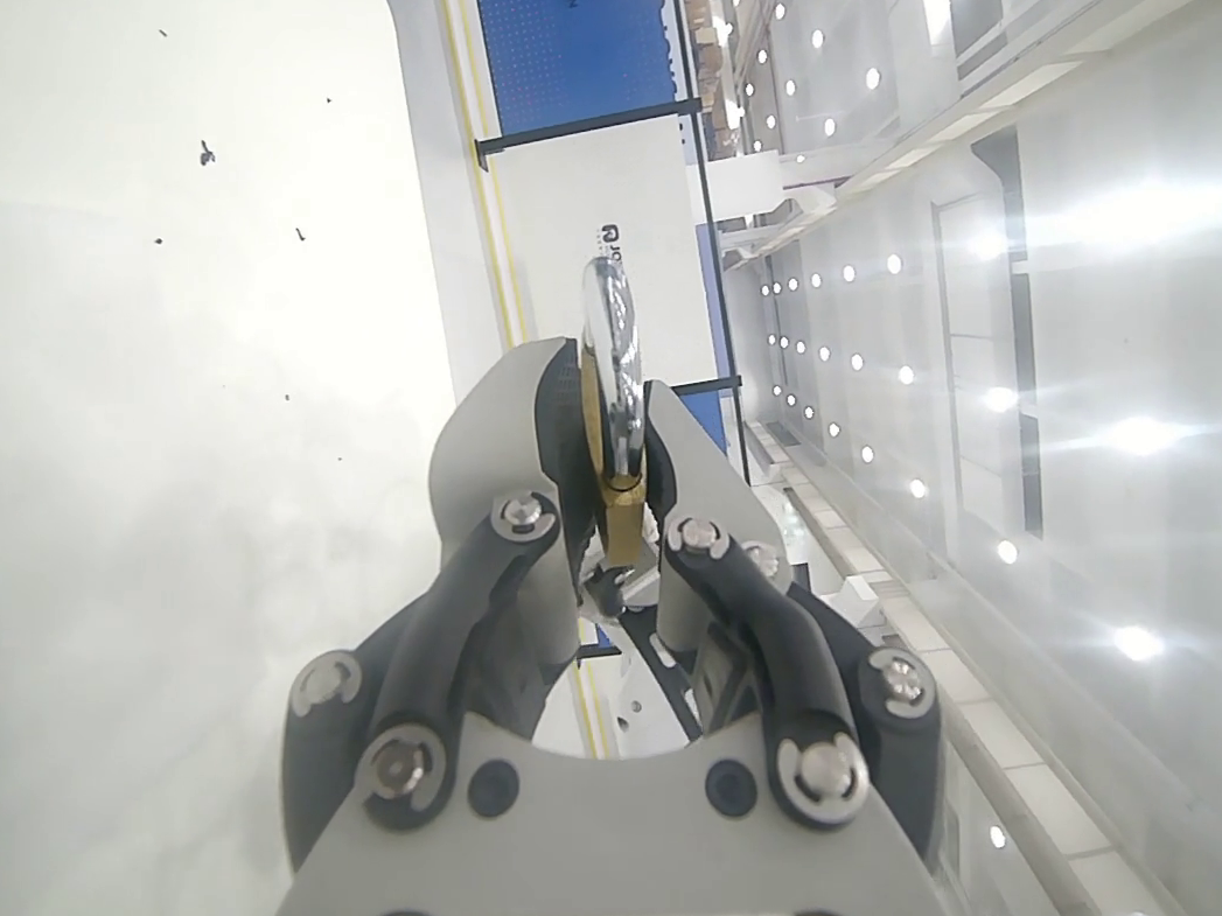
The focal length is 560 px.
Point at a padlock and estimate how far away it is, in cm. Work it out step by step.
Position in the image: (622, 503)
Edges: (600, 258), (629, 568)
Size in the image = √((629 - 600)² + (568 - 258)²) = 311 px
True size ≈ 6.7 cm
Depth = focal length × true size / size in the image = 560 × 6.7 / 311 = 12.1 cm
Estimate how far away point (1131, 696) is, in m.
3.797
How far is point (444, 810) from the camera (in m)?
0.056
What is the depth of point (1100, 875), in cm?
379.7
